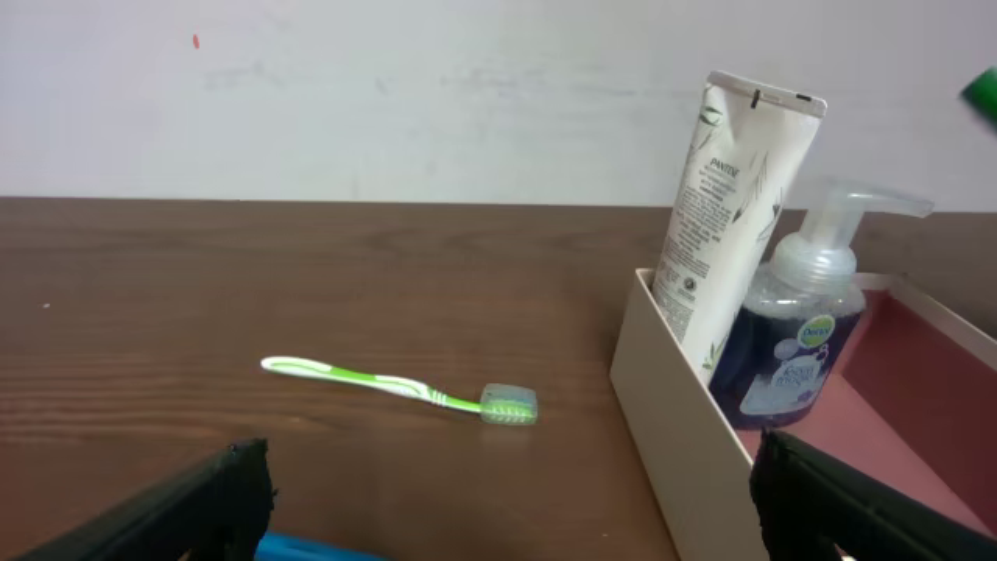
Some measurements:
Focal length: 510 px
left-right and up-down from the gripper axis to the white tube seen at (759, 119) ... 12.1 cm right / 3.7 cm up
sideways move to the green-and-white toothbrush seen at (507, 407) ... 0.4 cm right
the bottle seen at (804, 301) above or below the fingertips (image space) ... above
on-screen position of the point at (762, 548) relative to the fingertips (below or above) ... below
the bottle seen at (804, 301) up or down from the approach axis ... down
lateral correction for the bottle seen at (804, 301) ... right
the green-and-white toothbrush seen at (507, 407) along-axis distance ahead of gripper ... 18.1 cm
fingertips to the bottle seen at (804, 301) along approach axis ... 17.8 cm
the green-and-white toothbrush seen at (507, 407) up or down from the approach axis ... down
